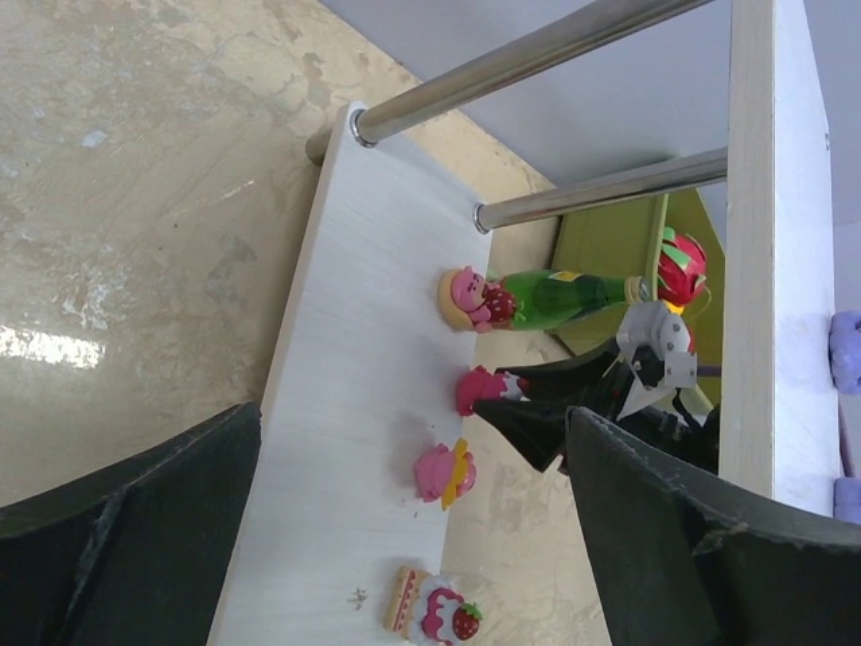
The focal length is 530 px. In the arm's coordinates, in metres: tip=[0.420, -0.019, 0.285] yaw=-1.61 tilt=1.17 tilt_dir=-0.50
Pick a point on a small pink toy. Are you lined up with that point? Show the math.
Small pink toy: pixel (444, 471)
Going straight down, the gripper lands at: (108, 401)
Error right in the picture: about 0.212 m
Error up in the picture: about -0.055 m
Picture right, in the arm's axes = (cos(yaw), sin(yaw)) = (cos(-1.61), sin(-1.61)) = (-0.039, -0.999)
Picture up, in the arm's axes = (-sin(yaw), cos(yaw)) = (0.999, -0.039)
Move = error right * picture right + error up * picture up = 0.212 * (-0.039, -0.999) + (-0.055) * (0.999, -0.039) = (-0.063, -0.210) m
New position = tip + move = (0.420, -0.019) + (-0.063, -0.210) = (0.357, -0.229) m
Length of the move = sqrt((-0.063)^2 + (-0.210)^2) = 0.219 m
Lined up (within 0.02 m)? 0.219 >= 0.02, so no
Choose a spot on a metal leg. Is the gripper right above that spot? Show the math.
Metal leg: pixel (596, 26)
Going straight down, the gripper lands at: (108, 401)
Error right in the picture: about 0.142 m
Error up in the picture: about 0.203 m
Picture right, in the arm's axes = (cos(yaw), sin(yaw)) = (cos(-1.61), sin(-1.61)) = (-0.039, -0.999)
Picture up, in the arm's axes = (-sin(yaw), cos(yaw)) = (0.999, -0.039)
Move = error right * picture right + error up * picture up = 0.142 * (-0.039, -0.999) + 0.203 * (0.999, -0.039) = (0.197, -0.150) m
New position = tip + move = (0.420, -0.019) + (0.197, -0.150) = (0.617, -0.169) m
Length of the move = sqrt(0.197^2 + (-0.150)^2) = 0.248 m
Lined up (within 0.02 m)? 0.248 >= 0.02, so no
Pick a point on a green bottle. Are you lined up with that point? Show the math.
Green bottle: pixel (552, 299)
Going straight down, the gripper lands at: (108, 401)
Error right in the picture: about 0.386 m
Error up in the picture: about 0.107 m
Picture right, in the arm's axes = (cos(yaw), sin(yaw)) = (cos(-1.61), sin(-1.61)) = (-0.039, -0.999)
Picture up, in the arm's axes = (-sin(yaw), cos(yaw)) = (0.999, -0.039)
Move = error right * picture right + error up * picture up = 0.386 * (-0.039, -0.999) + 0.107 * (0.999, -0.039) = (0.092, -0.390) m
New position = tip + move = (0.420, -0.019) + (0.092, -0.390) = (0.512, -0.409) m
Length of the move = sqrt(0.092^2 + (-0.390)^2) = 0.401 m
Lined up (within 0.02 m)? 0.401 >= 0.02, so no
